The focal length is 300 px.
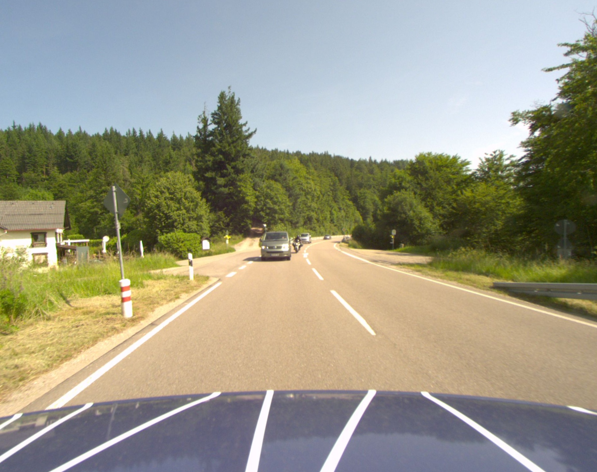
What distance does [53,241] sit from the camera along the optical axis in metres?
35.4

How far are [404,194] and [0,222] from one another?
5200 centimetres

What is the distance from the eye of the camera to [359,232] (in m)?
59.6

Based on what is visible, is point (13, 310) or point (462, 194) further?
point (462, 194)

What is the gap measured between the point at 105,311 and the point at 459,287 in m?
10.0

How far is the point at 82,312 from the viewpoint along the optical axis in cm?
671

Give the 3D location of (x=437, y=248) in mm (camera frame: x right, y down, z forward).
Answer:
(13966, 1336, 32169)

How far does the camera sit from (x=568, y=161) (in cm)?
1595

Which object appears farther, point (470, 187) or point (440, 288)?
point (470, 187)

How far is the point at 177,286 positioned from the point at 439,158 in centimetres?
5590

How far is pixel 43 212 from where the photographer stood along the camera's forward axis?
36134 mm

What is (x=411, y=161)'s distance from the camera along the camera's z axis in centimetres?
5789

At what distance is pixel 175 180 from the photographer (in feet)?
142

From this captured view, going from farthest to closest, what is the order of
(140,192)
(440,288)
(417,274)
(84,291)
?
(140,192) > (417,274) > (440,288) > (84,291)

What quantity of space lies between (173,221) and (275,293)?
119ft

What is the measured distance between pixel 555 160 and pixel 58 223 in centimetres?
4710

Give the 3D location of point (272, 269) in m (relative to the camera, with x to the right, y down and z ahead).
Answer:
(-1.35, 1.68, 15.19)

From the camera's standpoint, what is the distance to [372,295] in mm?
8430

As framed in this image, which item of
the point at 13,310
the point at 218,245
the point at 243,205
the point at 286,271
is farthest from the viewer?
the point at 243,205

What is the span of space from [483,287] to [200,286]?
346 inches

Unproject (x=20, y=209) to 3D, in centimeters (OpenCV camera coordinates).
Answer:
(-3548, -337, 3525)

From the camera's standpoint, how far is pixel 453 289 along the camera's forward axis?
9263 mm

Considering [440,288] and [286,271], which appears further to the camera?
[286,271]
